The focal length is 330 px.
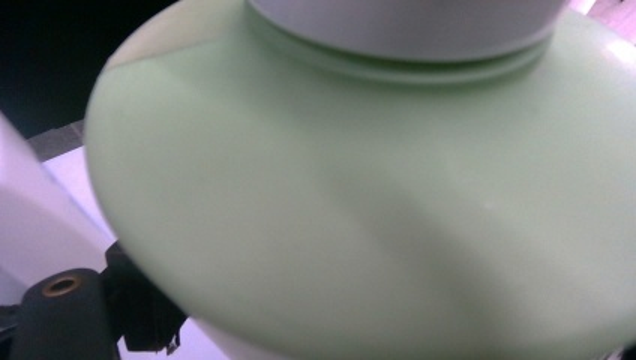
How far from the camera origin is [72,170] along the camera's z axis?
15.24 inches

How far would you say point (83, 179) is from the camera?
1.246 ft

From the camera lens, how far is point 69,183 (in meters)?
0.374
